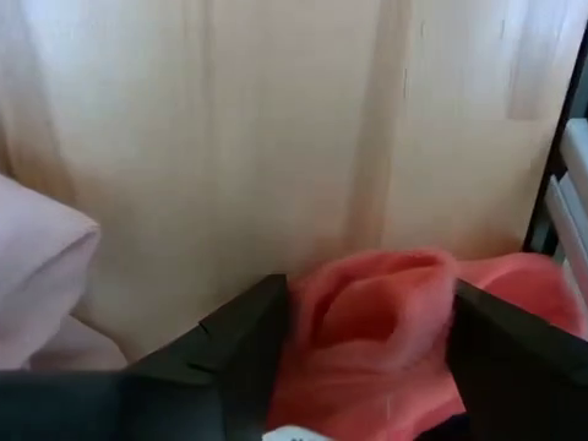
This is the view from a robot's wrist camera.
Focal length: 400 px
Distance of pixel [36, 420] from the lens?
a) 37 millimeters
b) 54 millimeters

a

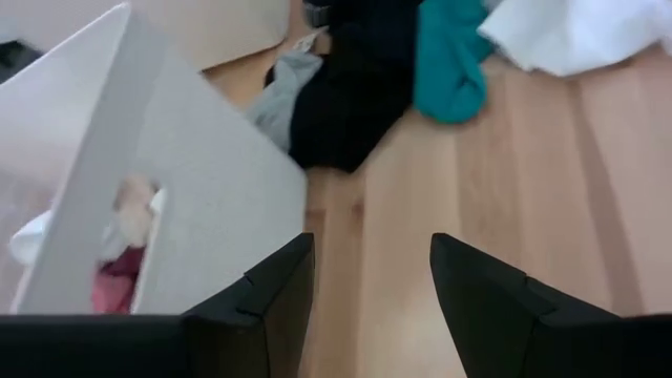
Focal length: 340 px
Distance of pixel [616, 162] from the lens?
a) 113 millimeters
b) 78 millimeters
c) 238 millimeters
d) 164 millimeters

c

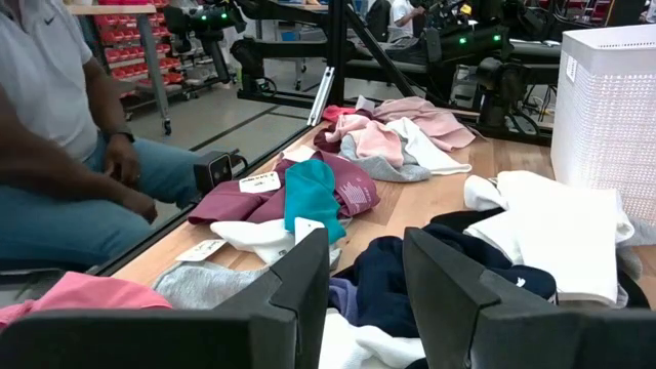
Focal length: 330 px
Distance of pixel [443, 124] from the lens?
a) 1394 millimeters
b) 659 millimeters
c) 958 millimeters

b

